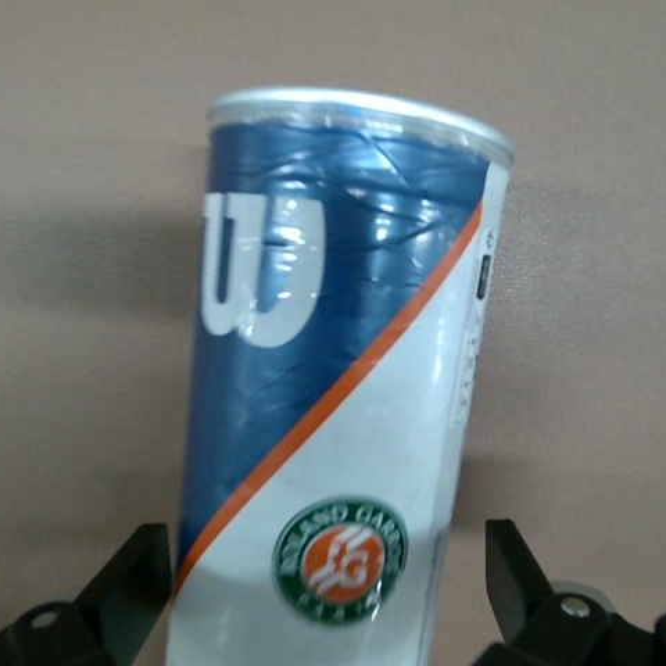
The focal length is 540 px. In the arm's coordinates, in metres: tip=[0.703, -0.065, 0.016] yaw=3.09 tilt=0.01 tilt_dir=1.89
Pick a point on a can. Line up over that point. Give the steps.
Can: pixel (353, 204)
Spot straight below the gripper: (328, 530)
Gap right in the image ~ 0.008 m
Gap up in the image ~ 0.091 m
Image right, in the arm's axes = (cos(yaw), sin(yaw)) = (cos(3.09), sin(3.09)) = (-0.999, 0.052)
Image up, in the arm's axes = (-sin(yaw), cos(yaw)) = (-0.052, -0.999)
Move = gap right * image right + gap up * image up = 0.008 * (-0.999, 0.052) + 0.091 * (-0.052, -0.999) = (-0.013, -0.090) m
Goal = tip + move = (0.703, -0.065) + (-0.013, -0.090) = (0.690, -0.155) m
Length of the move = sqrt((-0.013)**2 + (-0.090)**2) = 0.091 m
Lined up to begin with (within 0.02 m)? 0.091 >= 0.02, so no
